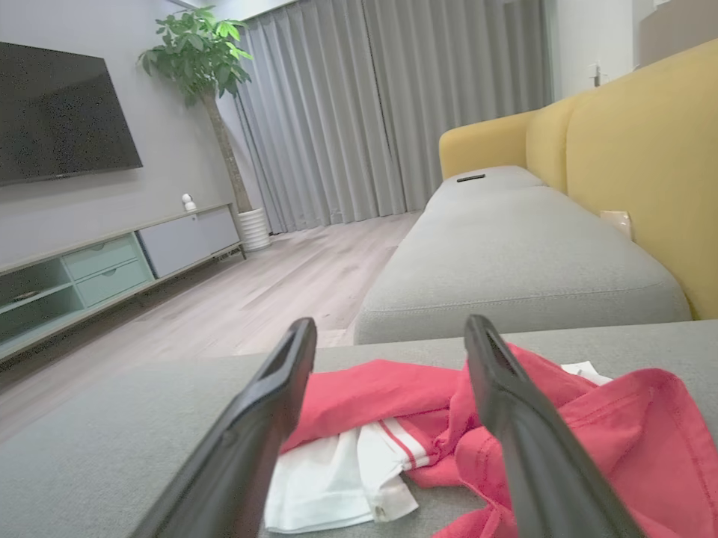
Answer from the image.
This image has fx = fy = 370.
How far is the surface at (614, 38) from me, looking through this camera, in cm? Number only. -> 159.9
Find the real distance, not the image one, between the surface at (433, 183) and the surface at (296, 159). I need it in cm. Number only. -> 147.0
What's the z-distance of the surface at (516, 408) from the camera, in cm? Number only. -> 7.1
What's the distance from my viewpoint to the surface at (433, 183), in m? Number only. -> 3.721
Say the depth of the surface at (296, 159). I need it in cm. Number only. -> 405.8
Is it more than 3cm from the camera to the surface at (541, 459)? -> yes
